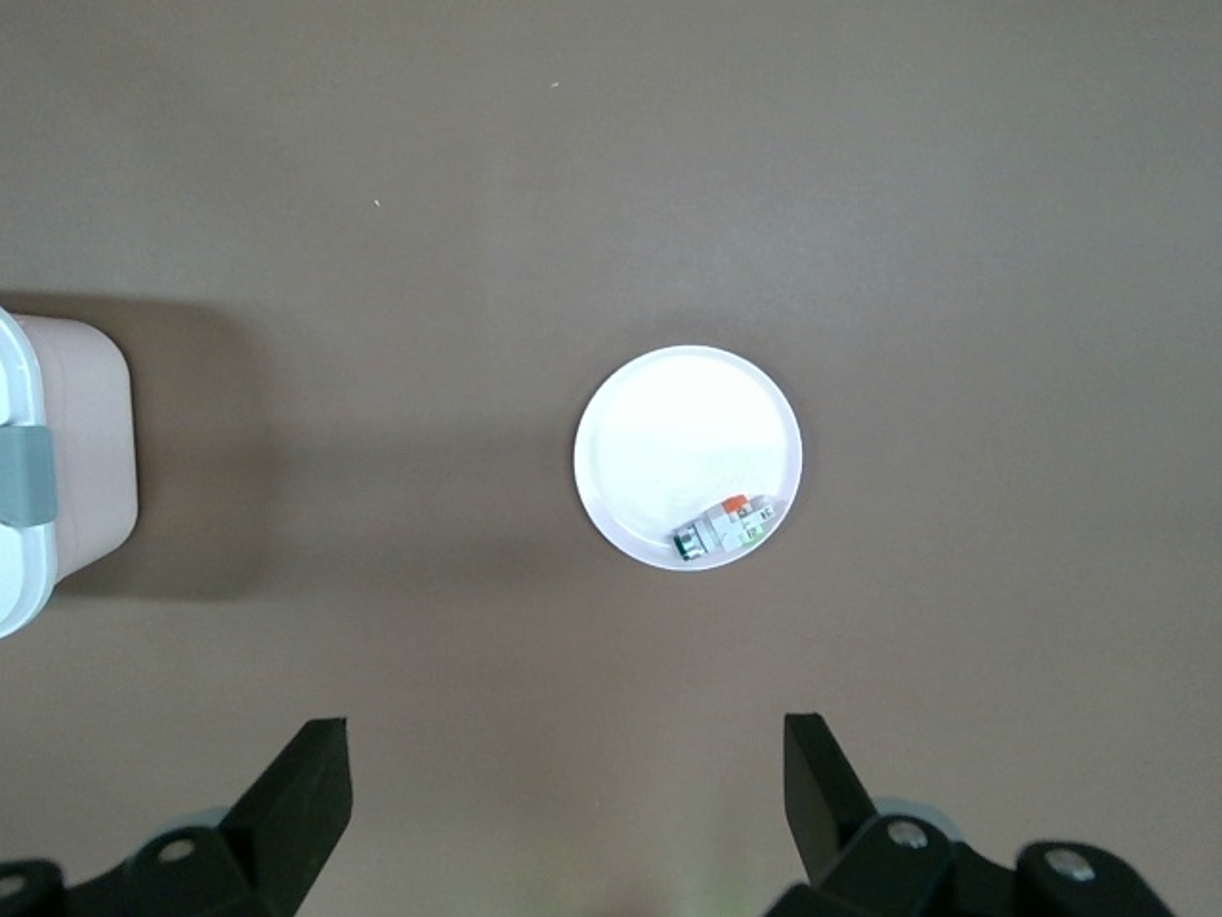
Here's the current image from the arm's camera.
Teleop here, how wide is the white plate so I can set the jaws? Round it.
7 inches

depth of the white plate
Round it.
24 inches

